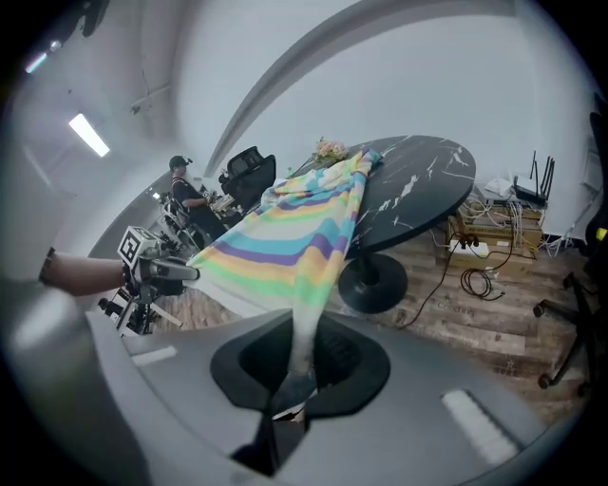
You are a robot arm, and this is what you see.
Q: how far away is the spot at column 384, row 220 from the camera in this shot
Use meters. Tell me briefly.
A: Around 0.18 m.
Q: Give me the depth of the spot at column 279, row 161. Use meters. Tell me briefly.
A: Depth: 1.47 m.
Q: Which of the spot at column 246, row 200 and the spot at column 254, row 153 is the camera farther from? Answer in a sentence.
A: It's the spot at column 246, row 200.
Q: From the camera's point of view, is the spot at column 219, row 174 or the spot at column 379, row 216 farther away? Answer in a sentence.
A: The spot at column 219, row 174 is deeper.
Q: What's the camera depth reading for the spot at column 194, row 133, in meters? Tell me briefly.
A: Around 1.77 m.
Q: Give an estimate of the distance between the spot at column 246, row 200 and the spot at column 379, row 216. Use meters. Answer in a sentence.
A: That's roughly 1.24 m.
